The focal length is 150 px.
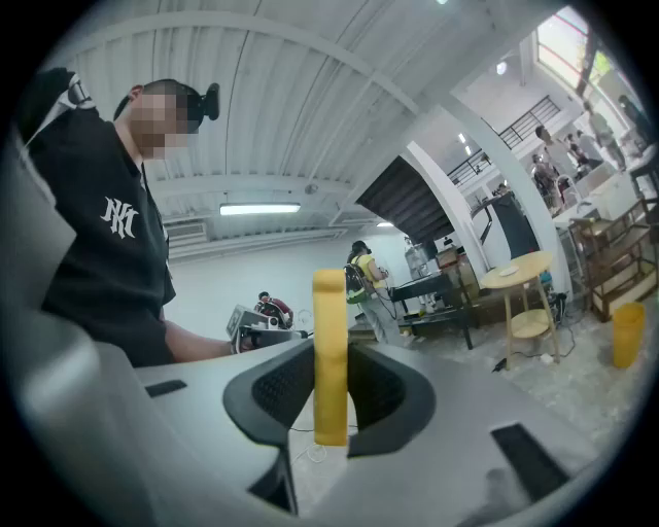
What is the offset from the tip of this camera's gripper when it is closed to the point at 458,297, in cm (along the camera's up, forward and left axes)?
(-36.6, 140.7, -153.2)

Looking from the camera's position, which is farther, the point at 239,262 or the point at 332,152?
the point at 239,262

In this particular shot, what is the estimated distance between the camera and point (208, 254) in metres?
2.506

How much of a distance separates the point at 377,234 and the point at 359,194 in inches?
101.17

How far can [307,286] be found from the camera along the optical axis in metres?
3.331

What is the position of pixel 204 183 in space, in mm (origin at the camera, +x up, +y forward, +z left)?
(941, 1436, 1493)

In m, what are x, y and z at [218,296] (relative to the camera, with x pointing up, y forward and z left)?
(-0.605, 2.378, 1.962)

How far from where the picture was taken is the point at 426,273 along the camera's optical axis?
262.0 cm

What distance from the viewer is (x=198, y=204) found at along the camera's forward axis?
172.8 cm

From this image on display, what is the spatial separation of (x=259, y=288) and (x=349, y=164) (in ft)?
8.933

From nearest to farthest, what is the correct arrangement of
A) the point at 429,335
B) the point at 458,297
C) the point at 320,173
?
the point at 458,297
the point at 429,335
the point at 320,173

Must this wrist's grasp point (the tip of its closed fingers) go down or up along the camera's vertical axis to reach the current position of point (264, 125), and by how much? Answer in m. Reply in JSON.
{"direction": "up", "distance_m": 1.468}

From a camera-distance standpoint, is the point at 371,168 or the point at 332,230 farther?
the point at 332,230

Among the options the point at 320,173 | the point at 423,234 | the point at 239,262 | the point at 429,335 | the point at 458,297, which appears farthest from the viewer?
the point at 423,234

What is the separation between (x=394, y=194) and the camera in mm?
2811

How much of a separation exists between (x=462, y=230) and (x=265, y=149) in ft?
8.399

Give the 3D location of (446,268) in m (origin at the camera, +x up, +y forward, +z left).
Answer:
(-0.085, 2.100, -1.815)

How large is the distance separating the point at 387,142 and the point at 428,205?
162.9cm

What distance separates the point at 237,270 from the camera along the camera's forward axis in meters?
2.726

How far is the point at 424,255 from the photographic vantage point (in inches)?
108.80

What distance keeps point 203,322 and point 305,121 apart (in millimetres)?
3222

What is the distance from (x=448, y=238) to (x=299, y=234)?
2919 millimetres

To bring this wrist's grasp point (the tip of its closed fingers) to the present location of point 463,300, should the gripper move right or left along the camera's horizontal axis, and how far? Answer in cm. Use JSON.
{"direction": "right", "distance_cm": 158.2}

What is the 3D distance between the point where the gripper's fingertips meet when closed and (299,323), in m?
3.011

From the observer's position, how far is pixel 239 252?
9.404ft

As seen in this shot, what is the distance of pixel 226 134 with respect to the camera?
1.112 meters
